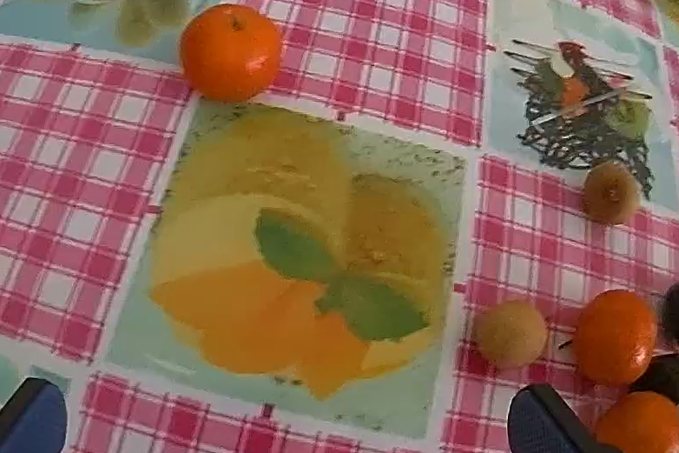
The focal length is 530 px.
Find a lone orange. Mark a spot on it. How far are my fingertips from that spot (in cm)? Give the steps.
Where the fingertips would meet: pixel (281, 364), depth ~ 13.1 cm
Lone orange: pixel (231, 51), depth ~ 18.4 cm
Forward = object depth - fingertip depth = 18.4 - 13.1 = 5.3 cm
Right of the fingertips ~ -1.8 cm
Down from the fingertips ~ -9.7 cm
Distance = sqrt(forward**2 + right**2 + down**2) = sqrt(5.3**2 + (-1.8)**2 + (-9.7)**2) = 11.2 cm
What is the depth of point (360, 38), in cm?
22.8
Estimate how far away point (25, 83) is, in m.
0.21
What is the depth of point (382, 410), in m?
0.17
